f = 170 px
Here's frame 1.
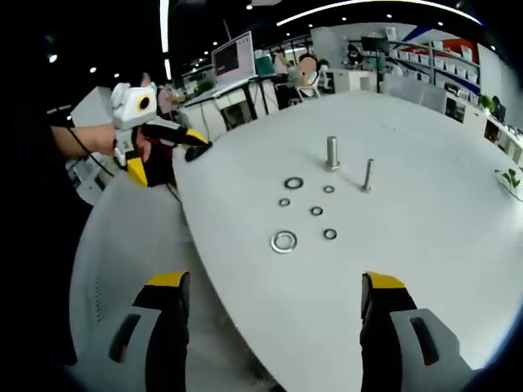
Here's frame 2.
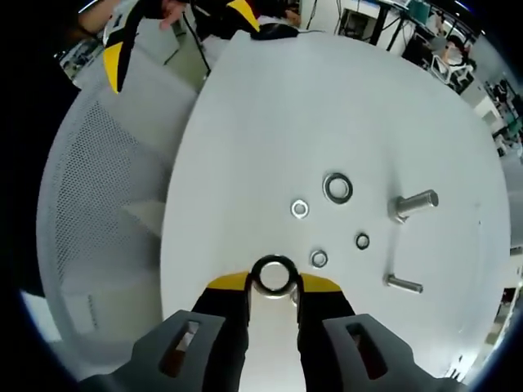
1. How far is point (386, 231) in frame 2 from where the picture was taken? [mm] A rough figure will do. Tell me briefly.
Roughly 164 millimetres from the viewpoint.
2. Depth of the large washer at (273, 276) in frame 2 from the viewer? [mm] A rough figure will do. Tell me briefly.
Roughly 162 millimetres.
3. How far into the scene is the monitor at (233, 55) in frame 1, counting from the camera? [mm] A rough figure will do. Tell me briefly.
633 millimetres.
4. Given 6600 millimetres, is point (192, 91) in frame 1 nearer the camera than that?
yes
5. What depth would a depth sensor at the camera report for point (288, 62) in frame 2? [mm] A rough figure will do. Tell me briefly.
Approximately 234 millimetres.
